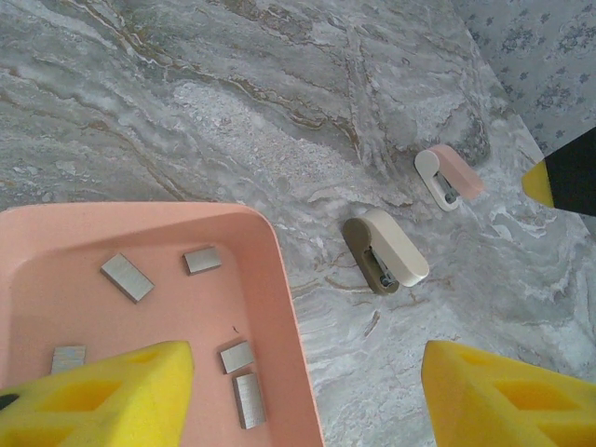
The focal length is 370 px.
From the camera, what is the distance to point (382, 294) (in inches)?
11.10

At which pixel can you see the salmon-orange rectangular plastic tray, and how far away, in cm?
(279,289), 19.7 cm

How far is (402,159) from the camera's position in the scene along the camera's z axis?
0.366 meters

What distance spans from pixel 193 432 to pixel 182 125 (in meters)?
0.188

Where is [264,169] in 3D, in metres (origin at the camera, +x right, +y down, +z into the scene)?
(-0.028, -0.040, 0.273)

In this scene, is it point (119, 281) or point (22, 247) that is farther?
point (119, 281)

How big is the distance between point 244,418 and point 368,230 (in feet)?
0.486

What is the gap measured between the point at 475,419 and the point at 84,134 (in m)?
0.235

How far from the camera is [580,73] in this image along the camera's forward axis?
541mm

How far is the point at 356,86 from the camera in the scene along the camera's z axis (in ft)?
1.227

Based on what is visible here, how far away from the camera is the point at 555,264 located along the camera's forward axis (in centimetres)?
45.1

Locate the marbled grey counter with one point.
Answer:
[233, 112]

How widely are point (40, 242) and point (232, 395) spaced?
124 millimetres

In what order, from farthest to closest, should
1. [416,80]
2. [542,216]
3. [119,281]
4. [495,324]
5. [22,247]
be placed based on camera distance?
[542,216]
[416,80]
[495,324]
[119,281]
[22,247]

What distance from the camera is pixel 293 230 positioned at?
0.871 ft

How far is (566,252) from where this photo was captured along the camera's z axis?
0.478 metres

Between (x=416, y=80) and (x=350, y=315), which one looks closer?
(x=350, y=315)

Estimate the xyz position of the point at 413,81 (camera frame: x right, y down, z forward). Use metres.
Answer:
(0.135, -0.172, 0.440)

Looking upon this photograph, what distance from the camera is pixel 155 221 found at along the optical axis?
184 millimetres
